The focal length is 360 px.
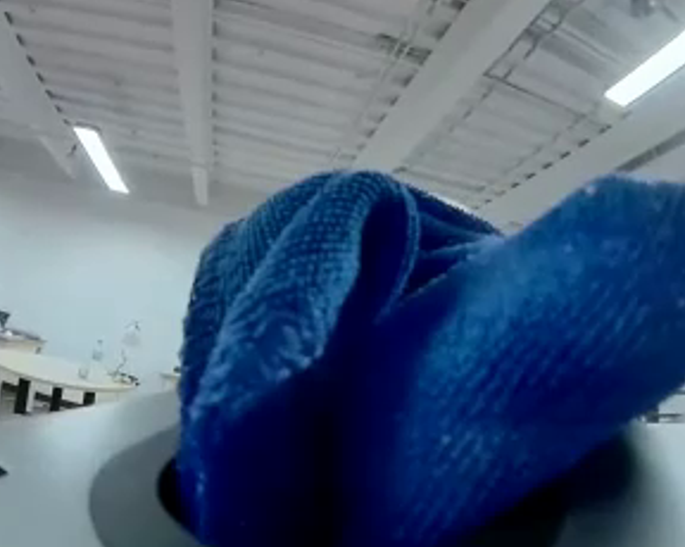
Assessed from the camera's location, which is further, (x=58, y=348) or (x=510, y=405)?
(x=58, y=348)

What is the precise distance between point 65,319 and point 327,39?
3575mm

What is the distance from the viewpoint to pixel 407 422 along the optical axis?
0.294ft

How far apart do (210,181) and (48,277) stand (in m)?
1.994

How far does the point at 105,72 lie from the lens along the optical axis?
2.174m

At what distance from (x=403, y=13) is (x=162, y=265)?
127.50 inches

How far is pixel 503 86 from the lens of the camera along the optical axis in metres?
2.077

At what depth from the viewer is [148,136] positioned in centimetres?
302.1

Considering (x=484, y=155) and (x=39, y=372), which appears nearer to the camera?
(x=39, y=372)

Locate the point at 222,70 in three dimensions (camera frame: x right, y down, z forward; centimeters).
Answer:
(-84.3, -136.0, 211.8)

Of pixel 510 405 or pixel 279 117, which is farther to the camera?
pixel 279 117

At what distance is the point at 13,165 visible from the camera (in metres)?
3.018

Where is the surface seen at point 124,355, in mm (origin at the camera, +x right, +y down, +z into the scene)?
(-1317, 554, 2067)

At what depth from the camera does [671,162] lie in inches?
82.84

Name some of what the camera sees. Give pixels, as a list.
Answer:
- cloth [415,357]

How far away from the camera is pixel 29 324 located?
303.6cm

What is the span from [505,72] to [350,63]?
1029 mm

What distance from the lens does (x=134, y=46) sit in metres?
1.930
